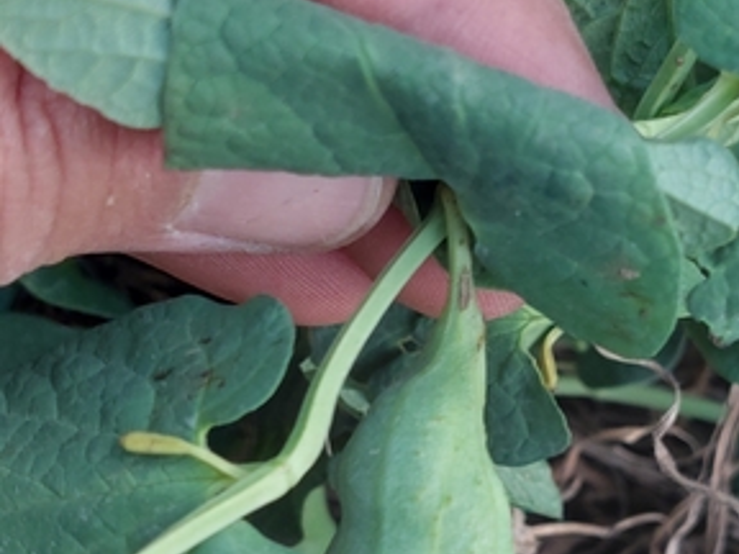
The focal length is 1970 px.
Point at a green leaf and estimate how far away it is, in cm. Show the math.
Location: (427, 126)
Edge pixels: (175, 19), (678, 270)
Size in pixels = √((678 − 175)² + (270 − 19)²) = 562 px
Actual size ≈ 4.6 cm
Depth = focal length × actual size / size in pixels = 1970 × 4.6 / 562 = 16.1 cm
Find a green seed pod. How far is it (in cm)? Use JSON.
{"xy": [424, 521], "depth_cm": 16.8}
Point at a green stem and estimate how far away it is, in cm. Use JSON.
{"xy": [239, 493], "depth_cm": 16.3}
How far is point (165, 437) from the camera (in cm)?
16.9
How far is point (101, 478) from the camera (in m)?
0.171
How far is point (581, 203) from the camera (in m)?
0.160
